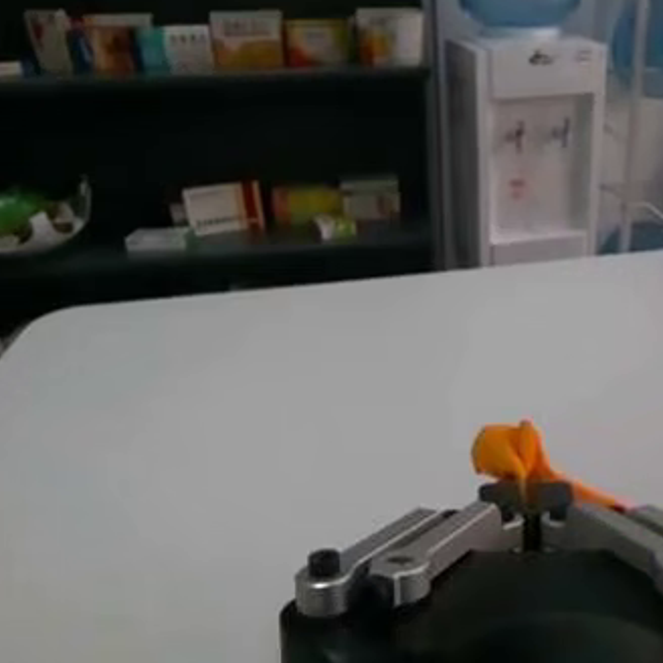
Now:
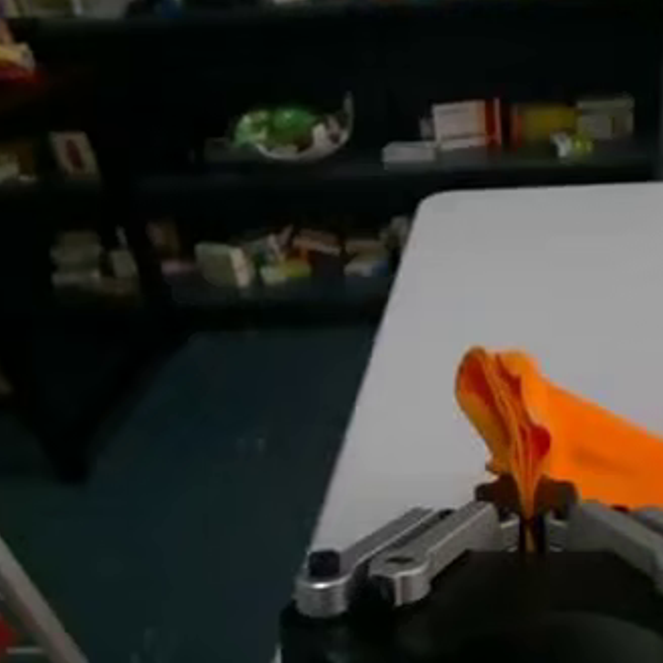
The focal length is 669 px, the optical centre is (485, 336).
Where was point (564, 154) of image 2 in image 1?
[328, 236]
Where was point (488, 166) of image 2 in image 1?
[249, 251]
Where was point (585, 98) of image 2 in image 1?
[348, 178]
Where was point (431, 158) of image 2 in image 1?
[182, 245]
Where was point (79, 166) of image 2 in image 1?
out of view
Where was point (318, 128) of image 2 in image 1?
[38, 217]
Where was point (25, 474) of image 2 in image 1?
out of view
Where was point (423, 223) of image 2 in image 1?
[26, 349]
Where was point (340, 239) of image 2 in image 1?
hidden
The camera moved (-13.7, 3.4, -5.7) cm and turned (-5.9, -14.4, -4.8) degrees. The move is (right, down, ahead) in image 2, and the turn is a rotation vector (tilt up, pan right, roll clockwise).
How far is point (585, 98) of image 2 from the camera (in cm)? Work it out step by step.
In image 1: (348, 178)
Lens distortion: small
Corrected for the turn = (348, 178) rotated by (5.9, 14.4, 4.8) degrees = (533, 102)
Parallax in x = 533 - 585 = -52 px
Pixels from centre = 533 - 485 = 48 px
Depth = (focal length · move right - pixels from centre · move ahead) / parallax = (669 · (-13.7) - 48 · (-5.7)) / (-52) = (-9165.3 - (-273.6)) / (-52) = -8891.7 / (-52) = 171.0 cm
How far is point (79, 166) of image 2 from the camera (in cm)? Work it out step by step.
In image 1: out of view, so can't triangulate
Depth by eye ≈ 178.4 cm
